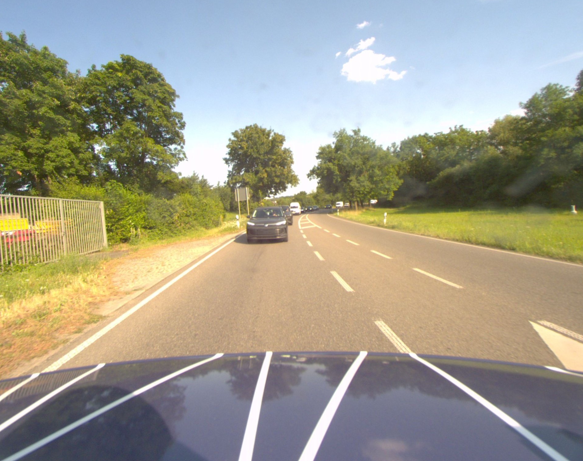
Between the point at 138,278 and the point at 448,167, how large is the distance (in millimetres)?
76366

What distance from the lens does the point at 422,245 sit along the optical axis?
37.8 ft

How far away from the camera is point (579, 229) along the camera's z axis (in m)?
16.1

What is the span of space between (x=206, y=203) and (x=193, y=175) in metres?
12.3

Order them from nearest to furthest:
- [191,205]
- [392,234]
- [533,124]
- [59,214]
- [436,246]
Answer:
[436,246], [59,214], [392,234], [191,205], [533,124]

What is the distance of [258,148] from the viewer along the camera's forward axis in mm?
39194

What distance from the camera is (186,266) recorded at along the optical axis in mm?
8342

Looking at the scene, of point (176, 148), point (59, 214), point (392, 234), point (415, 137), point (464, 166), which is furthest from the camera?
point (415, 137)

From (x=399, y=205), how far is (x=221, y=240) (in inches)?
2803

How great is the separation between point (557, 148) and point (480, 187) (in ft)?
39.3

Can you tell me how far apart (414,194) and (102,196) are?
7708cm

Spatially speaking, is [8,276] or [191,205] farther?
[191,205]

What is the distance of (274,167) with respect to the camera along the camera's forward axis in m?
45.3

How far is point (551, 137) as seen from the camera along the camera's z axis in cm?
3493

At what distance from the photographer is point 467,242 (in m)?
11.9

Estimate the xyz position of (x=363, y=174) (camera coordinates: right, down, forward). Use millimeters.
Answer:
(12817, -10289, 51616)

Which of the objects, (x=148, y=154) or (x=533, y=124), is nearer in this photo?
(x=148, y=154)

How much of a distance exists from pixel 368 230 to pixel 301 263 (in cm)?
1159

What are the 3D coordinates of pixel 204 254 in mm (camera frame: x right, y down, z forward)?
(-3397, 899, 10596)

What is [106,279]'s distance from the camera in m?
6.97

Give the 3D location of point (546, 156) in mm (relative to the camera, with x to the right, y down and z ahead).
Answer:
(34091, -10046, 39983)

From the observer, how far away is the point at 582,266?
7.47 m

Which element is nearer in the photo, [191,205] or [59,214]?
[59,214]
